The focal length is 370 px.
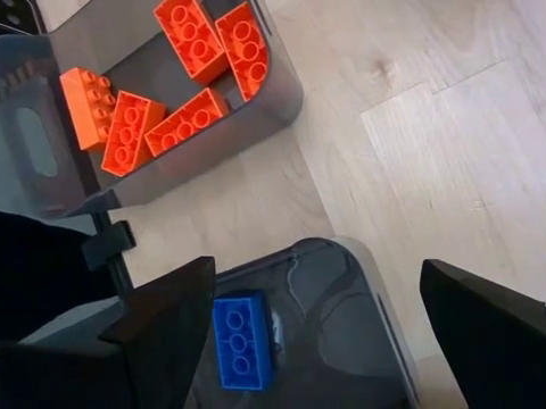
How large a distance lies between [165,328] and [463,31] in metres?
0.246

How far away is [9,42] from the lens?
0.276m

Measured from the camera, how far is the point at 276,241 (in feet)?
0.901

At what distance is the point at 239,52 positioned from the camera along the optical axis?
0.267m

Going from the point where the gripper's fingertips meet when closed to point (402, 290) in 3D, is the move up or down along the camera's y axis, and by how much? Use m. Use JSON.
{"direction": "down", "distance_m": 0.038}

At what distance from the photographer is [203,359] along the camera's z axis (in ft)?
0.988

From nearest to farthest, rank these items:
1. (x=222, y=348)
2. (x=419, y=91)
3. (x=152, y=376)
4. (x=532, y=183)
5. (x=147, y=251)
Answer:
(x=152, y=376) → (x=532, y=183) → (x=419, y=91) → (x=222, y=348) → (x=147, y=251)

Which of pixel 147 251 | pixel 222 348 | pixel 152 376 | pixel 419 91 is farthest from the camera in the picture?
pixel 147 251

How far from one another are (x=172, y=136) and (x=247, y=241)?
0.097 m

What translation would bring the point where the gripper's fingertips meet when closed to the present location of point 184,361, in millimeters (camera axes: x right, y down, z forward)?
(-35, 15, -26)

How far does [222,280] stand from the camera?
0.289 meters

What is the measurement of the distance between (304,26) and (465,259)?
0.635ft

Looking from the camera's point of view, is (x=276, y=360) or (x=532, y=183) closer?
(x=532, y=183)

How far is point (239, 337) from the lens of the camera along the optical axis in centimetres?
26.0

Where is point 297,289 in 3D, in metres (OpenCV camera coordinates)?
(0.018, 0.062, 0.269)

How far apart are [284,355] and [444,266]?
203mm

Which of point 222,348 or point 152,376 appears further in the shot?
point 222,348

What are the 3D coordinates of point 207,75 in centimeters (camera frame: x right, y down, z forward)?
(-4.8, -9.5, 27.5)

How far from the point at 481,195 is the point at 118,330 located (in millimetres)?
224

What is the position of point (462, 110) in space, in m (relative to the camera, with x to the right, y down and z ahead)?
(0.118, -0.059, 0.225)

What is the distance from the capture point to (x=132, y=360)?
0.059 metres

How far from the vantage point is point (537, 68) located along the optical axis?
0.688ft

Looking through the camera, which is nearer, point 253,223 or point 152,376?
point 152,376

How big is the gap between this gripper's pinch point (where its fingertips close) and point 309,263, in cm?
15.9

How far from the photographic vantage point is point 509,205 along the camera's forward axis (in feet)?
0.711

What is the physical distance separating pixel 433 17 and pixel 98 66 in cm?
27.4

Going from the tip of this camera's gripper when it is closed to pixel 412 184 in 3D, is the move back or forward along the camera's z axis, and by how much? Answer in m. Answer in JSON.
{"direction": "forward", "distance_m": 0.129}
